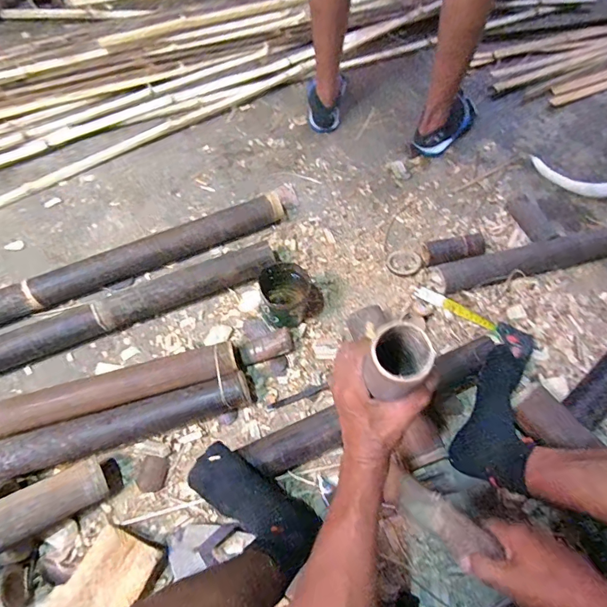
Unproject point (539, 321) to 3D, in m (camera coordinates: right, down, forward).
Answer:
(0.493, 0.037, 0.807)

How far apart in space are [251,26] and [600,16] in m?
1.050

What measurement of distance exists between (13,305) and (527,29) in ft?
5.352

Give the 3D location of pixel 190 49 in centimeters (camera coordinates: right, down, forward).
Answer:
(-34.4, -77.3, 119.3)

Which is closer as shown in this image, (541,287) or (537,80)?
(541,287)

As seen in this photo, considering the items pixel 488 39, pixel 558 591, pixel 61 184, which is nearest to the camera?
pixel 558 591

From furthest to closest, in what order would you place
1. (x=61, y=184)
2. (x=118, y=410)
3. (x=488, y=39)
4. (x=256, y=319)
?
(x=488, y=39)
(x=61, y=184)
(x=256, y=319)
(x=118, y=410)

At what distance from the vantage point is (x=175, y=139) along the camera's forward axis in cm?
106.3

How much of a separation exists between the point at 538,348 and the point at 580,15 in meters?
1.089

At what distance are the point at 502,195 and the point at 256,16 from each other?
0.944m

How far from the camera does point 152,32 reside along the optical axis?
119.9 cm

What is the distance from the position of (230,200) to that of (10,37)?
3.024 ft

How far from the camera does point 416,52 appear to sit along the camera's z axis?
1.181m

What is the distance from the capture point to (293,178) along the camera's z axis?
1.000m

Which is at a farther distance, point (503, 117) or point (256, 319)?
point (503, 117)

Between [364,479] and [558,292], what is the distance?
683mm

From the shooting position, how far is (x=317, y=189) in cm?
97.9

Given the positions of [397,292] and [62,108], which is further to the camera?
[62,108]

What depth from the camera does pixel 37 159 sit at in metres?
1.028

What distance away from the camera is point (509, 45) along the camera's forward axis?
118.4cm

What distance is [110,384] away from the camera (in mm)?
746

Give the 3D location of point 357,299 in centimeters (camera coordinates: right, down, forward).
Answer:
(11.8, -0.9, 85.5)

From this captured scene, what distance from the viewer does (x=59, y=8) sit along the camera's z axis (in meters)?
1.302
